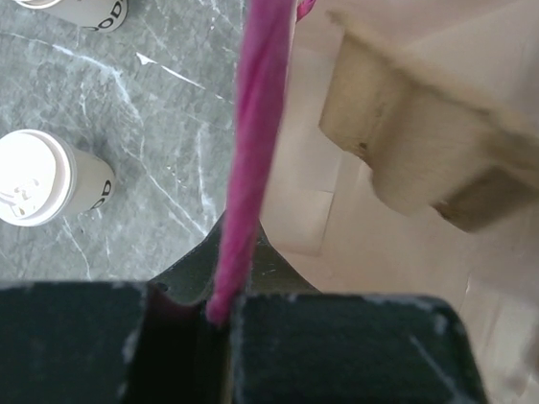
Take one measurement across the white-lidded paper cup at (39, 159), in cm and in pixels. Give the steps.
Real span ≈ 8.5 cm
Endpoints: (29, 129), (58, 216)
Apparent span = √((58 - 29)² + (216 - 129)²) = 92 px
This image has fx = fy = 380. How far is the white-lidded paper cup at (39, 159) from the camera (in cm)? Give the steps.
Distance from the camera = focal length × real span / apparent span = 380 × 8.5 / 92 = 35.1 cm
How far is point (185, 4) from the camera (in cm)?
45.3
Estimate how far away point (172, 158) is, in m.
0.441
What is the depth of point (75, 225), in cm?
45.1
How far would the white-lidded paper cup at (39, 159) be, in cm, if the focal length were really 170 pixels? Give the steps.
Distance from the camera = focal length × real span / apparent span = 170 × 8.5 / 92 = 15.7 cm
